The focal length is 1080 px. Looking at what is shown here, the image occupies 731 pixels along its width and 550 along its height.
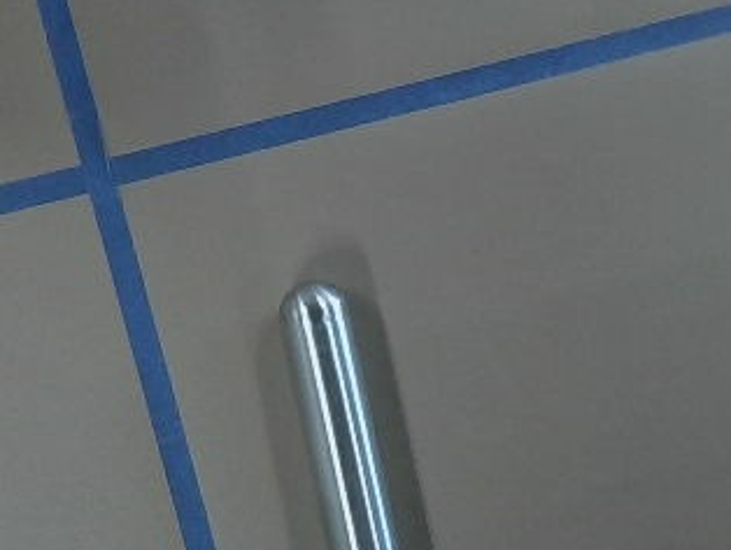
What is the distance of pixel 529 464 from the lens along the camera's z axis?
0.38 m

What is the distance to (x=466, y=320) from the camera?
0.38 metres

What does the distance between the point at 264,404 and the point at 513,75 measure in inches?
5.61

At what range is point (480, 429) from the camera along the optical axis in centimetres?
38.0

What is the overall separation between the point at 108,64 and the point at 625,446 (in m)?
0.22

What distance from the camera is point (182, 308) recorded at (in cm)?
36.8

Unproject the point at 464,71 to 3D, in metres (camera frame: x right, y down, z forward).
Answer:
(0.034, -0.071, 0.373)

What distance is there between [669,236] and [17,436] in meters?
0.23

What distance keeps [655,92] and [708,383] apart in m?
0.10

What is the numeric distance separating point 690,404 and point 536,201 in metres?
0.09

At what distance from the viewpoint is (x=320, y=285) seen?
1.176 ft

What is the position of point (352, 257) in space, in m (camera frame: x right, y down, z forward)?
(-0.004, -0.006, 0.373)

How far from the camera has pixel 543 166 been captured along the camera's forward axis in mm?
377

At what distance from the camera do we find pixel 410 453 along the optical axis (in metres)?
0.38

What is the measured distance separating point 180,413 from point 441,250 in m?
0.10

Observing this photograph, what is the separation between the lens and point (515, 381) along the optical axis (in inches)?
14.97

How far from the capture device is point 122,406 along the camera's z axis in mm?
368

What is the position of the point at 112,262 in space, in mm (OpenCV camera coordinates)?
(-85, -4, 365)

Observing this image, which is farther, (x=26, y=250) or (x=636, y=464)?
(x=636, y=464)
